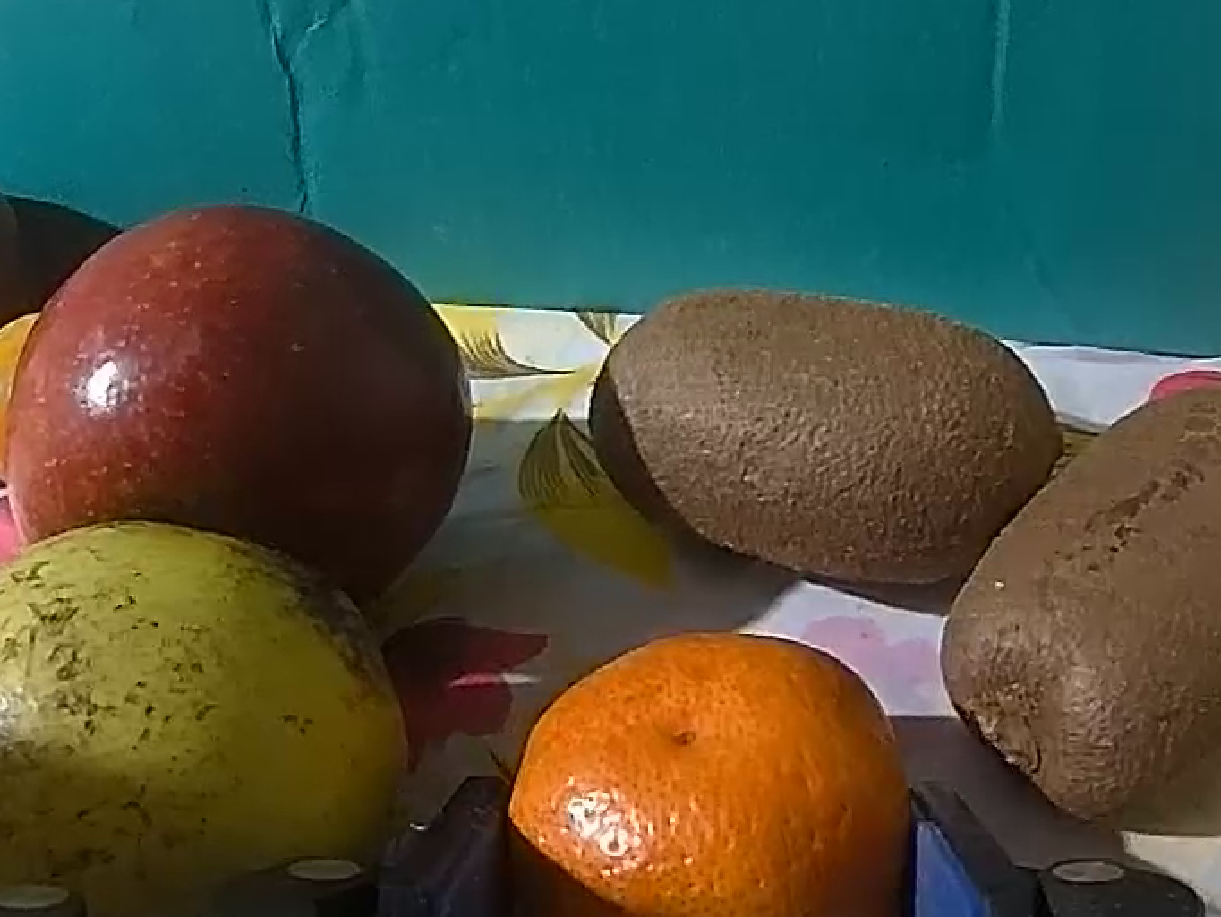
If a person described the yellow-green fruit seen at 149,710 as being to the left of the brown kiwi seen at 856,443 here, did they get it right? yes
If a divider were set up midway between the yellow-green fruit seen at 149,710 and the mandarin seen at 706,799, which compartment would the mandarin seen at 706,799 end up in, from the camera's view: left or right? right
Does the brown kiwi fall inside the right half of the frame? yes
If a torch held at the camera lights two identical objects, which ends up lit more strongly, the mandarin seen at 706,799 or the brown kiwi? the mandarin
